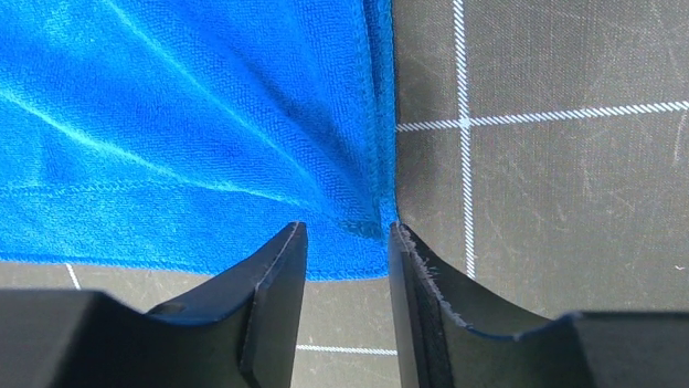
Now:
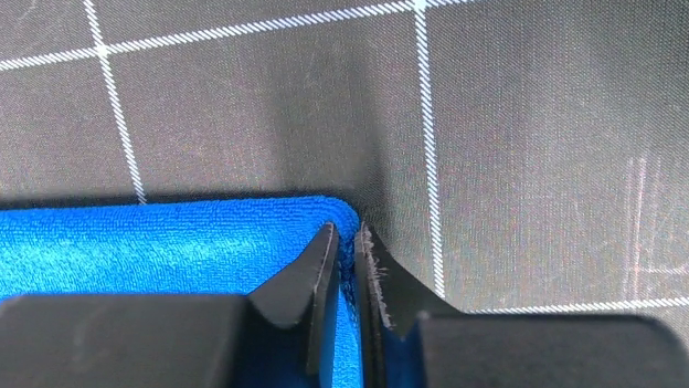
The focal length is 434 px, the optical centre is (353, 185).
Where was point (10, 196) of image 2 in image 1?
out of view
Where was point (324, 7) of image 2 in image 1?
out of view
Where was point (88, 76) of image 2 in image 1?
out of view
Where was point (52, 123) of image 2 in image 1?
out of view
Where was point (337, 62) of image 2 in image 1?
out of view
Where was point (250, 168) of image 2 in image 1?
out of view
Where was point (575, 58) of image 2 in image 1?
out of view
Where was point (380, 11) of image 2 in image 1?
out of view
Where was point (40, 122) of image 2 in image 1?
out of view
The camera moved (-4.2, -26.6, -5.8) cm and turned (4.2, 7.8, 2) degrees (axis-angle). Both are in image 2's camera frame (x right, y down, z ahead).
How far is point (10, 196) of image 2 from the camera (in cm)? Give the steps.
In image 1: out of view, so can't triangulate
Depth ≈ 16.1 cm
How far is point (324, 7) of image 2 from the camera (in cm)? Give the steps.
In image 1: out of view, so can't triangulate
Depth ≈ 13.0 cm
